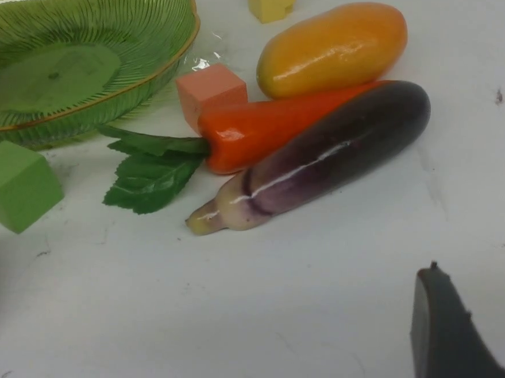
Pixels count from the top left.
Measured end to end, the aubergine near (365,132) is approximately 6.5 in.
